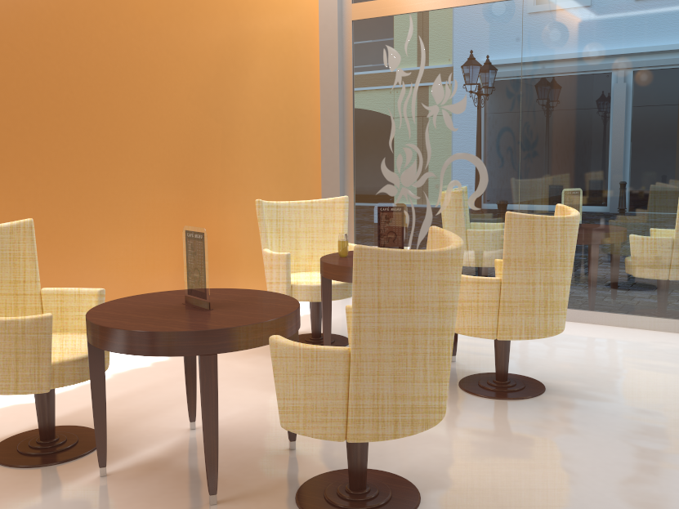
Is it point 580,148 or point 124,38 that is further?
point 580,148

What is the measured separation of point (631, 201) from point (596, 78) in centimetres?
95

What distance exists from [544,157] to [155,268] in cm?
306

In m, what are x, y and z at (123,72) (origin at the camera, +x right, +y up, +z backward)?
(-1.39, 1.18, -4.68)

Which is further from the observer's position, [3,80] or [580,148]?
[580,148]

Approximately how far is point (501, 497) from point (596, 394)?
1.42 metres

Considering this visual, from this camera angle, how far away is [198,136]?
17.4 ft

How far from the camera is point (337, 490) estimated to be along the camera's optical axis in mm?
2769

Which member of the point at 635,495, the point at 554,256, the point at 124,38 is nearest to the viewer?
the point at 635,495

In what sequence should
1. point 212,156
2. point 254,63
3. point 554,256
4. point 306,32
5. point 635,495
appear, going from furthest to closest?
point 306,32
point 254,63
point 212,156
point 554,256
point 635,495

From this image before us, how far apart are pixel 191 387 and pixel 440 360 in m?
1.45

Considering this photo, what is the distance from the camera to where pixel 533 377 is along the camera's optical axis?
4248 mm

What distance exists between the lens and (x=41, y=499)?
279cm

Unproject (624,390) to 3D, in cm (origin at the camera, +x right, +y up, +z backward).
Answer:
(157, -75, -400)

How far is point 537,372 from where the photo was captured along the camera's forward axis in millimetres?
4360

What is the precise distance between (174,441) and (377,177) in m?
3.65

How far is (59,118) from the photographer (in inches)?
169

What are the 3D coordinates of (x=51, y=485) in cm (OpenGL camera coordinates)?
(-115, -93, -291)

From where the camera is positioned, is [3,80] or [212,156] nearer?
[3,80]

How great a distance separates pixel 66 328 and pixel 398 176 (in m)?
3.52

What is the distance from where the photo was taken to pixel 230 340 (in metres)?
2.66

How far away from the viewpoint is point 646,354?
186 inches

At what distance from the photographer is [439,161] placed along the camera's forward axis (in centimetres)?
612
